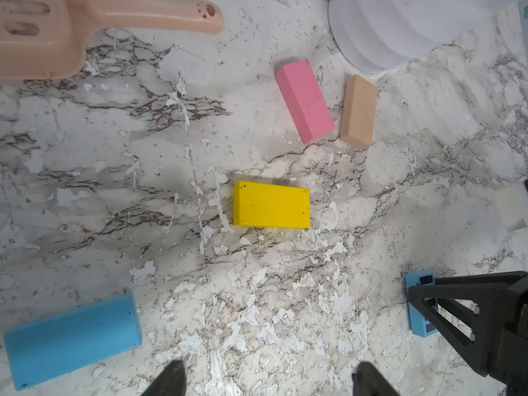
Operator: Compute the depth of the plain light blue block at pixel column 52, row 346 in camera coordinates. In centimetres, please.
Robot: 13.6 cm
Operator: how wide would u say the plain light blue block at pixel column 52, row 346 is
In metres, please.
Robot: 0.030 m
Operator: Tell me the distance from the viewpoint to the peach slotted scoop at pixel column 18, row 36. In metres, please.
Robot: 0.133 m
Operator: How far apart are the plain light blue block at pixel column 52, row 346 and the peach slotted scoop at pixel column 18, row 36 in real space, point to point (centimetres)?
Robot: 15.2 cm
